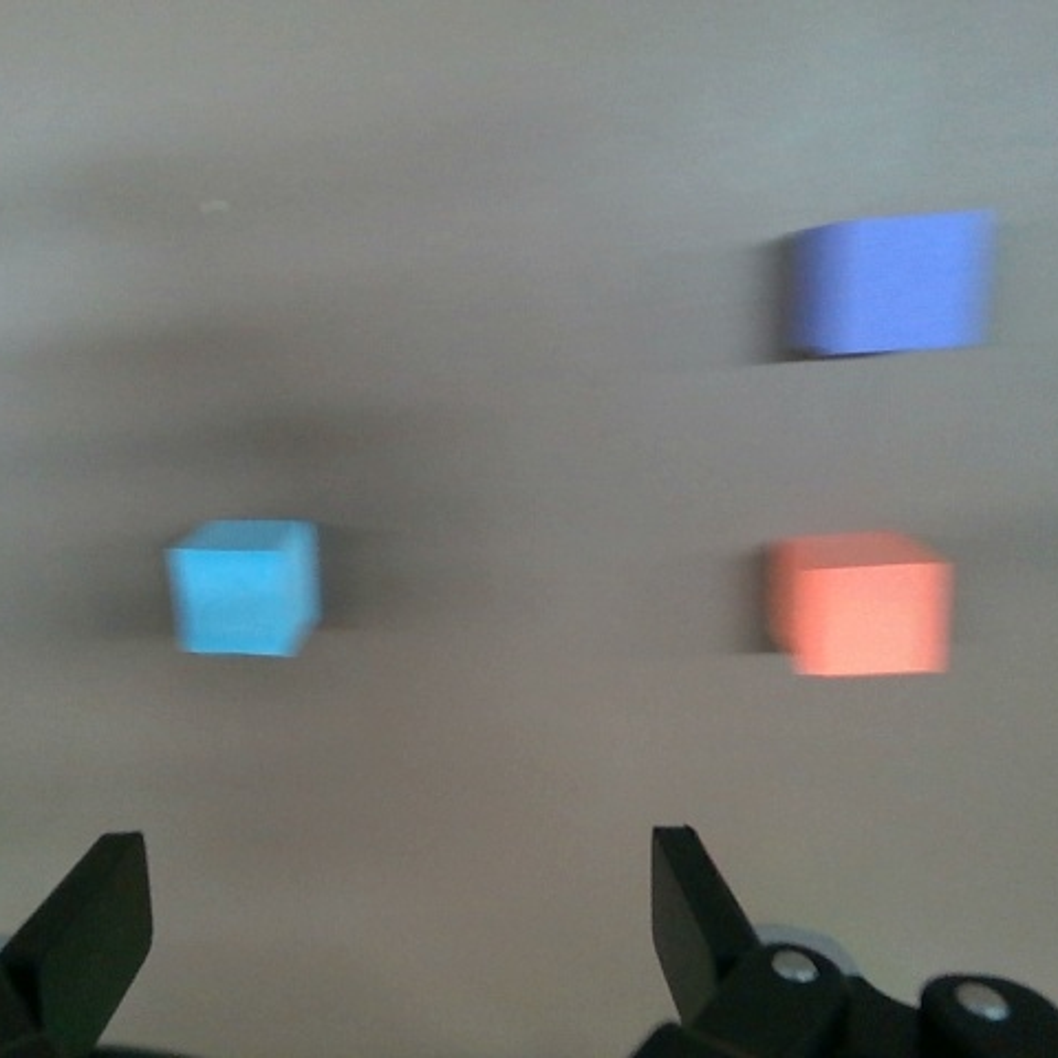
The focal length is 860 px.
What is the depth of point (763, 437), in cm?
47.1
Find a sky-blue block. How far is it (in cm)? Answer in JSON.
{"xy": [243, 578], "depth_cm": 45.7}
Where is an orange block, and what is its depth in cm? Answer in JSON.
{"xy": [860, 600], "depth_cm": 43.0}
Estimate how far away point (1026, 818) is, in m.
0.52
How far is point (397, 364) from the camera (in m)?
0.48
